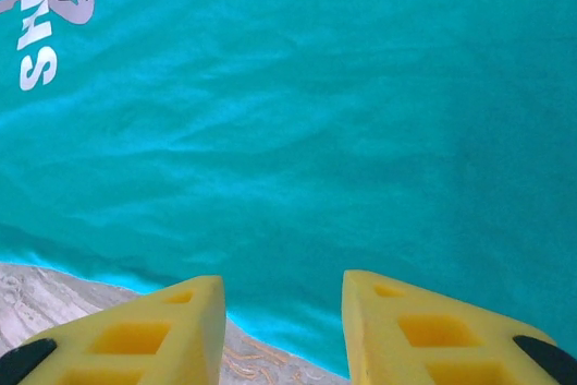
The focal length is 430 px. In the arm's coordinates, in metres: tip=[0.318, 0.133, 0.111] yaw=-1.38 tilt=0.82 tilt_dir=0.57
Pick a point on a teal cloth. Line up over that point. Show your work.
Teal cloth: pixel (329, 72)
Where the gripper would land: (366, 280)
Gap right in the image ~ -0.010 m
Gap up in the image ~ 0.094 m
Image right, in the arm's axes = (cos(yaw), sin(yaw)) = (cos(-1.38), sin(-1.38)) = (0.190, -0.982)
Image up, in the arm's axes = (-sin(yaw), cos(yaw)) = (0.982, 0.190)
Move = gap right * image right + gap up * image up = -0.010 * (0.190, -0.982) + 0.094 * (0.982, 0.190) = (0.090, 0.028) m
Goal = tip + move = (0.318, 0.133) + (0.090, 0.028) = (0.408, 0.161) m
Length of the move = sqrt(0.090**2 + 0.028**2) = 0.094 m
Lined up to begin with (within 0.02 m)? 0.094 >= 0.02, so no
